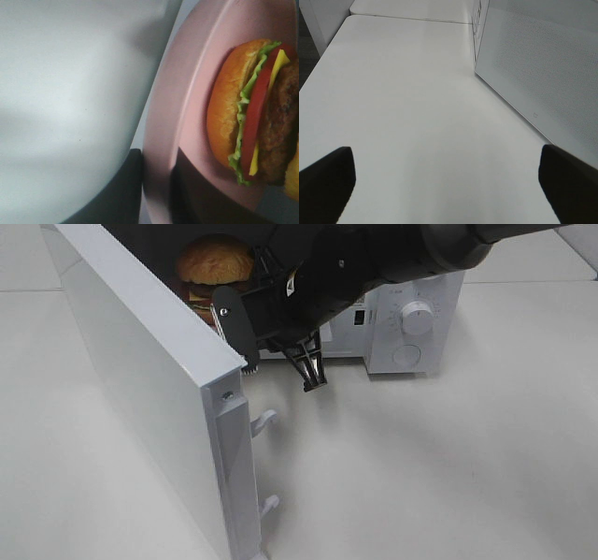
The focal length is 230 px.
**how far away is point (171, 75) from the camera in this shot
Report lengths in centimetres. No need to be exact. Answer in JSON.**
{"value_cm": 9}

**Is the pink plate seen at (187, 93) nearer to the camera than point (215, 121), or the other way round? Answer in JSON.**
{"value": "pink plate seen at (187, 93)"}

**Compare the depth of point (200, 53) and point (8, 146); which is closer to the camera? Answer in JSON.**
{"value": "point (200, 53)"}

**Please report the distance between the lens and point (189, 182). Report lengths in centimetres. No need to be exact. Answer in JSON.**
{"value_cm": 8}

